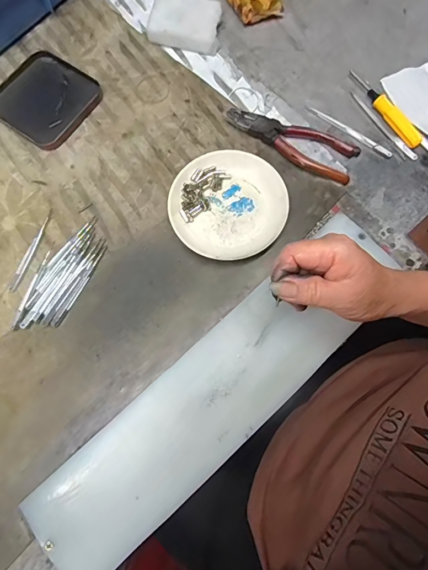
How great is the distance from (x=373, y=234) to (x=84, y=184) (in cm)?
31.1

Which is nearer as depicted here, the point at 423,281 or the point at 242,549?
the point at 423,281

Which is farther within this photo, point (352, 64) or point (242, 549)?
point (352, 64)

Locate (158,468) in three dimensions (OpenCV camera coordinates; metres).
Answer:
(-0.048, 0.157, 0.325)

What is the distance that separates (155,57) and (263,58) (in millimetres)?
130

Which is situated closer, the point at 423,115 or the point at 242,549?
the point at 242,549

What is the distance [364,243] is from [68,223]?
307 millimetres

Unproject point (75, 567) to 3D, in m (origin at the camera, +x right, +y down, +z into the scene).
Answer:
(-0.112, 0.228, 0.306)

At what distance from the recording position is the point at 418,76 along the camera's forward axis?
1.440 feet

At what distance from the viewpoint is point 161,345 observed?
36.5 centimetres

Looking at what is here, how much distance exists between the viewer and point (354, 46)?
45.6 cm

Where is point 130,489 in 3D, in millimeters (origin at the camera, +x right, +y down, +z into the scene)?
(-70, 174, 321)

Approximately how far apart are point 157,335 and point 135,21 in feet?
1.265

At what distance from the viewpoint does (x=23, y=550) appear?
1.045 feet

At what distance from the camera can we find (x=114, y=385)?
1.168 feet

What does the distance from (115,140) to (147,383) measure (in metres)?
0.268

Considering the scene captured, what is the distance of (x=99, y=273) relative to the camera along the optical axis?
1.251ft

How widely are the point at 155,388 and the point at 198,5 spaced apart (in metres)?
0.431

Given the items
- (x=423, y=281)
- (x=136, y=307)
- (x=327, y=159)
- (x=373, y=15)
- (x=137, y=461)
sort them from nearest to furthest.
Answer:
(x=423, y=281)
(x=137, y=461)
(x=136, y=307)
(x=327, y=159)
(x=373, y=15)

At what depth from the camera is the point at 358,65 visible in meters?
0.450

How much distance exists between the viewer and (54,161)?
418 mm

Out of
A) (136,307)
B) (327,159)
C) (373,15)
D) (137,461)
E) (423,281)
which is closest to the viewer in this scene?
(423,281)

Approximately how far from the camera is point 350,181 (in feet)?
1.339
